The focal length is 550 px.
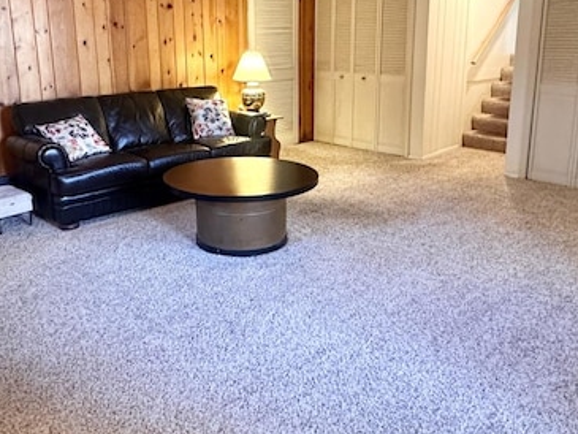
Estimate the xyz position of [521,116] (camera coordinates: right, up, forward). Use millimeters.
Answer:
(2084, 919, 5062)

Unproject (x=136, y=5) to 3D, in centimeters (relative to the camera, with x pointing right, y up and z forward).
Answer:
(-139, 193, 480)

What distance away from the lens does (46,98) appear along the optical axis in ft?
14.6

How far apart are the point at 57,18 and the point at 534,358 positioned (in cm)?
413

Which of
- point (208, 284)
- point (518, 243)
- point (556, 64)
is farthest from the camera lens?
point (556, 64)

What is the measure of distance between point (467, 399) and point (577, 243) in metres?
1.99

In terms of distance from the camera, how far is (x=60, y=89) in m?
4.51

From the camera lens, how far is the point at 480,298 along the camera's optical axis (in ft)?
9.84

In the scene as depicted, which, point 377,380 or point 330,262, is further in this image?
point 330,262

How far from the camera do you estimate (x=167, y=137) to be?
4830 mm

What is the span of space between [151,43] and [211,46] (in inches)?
28.9

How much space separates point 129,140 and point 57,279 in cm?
177

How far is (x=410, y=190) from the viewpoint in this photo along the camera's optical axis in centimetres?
484

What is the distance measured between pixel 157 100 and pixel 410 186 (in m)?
2.40

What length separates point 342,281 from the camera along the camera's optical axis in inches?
124

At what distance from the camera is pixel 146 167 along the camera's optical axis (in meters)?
4.13

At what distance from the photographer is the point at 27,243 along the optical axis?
3.64 metres

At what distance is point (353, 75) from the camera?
6.27 m

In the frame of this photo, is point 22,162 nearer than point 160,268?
No

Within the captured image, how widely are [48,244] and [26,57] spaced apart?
5.56ft

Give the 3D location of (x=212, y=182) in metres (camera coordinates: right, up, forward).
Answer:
(-0.48, 0.22, 3.41)

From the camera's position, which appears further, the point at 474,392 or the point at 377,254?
the point at 377,254

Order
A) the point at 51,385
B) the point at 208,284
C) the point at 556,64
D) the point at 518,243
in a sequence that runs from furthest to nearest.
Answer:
the point at 556,64
the point at 518,243
the point at 208,284
the point at 51,385
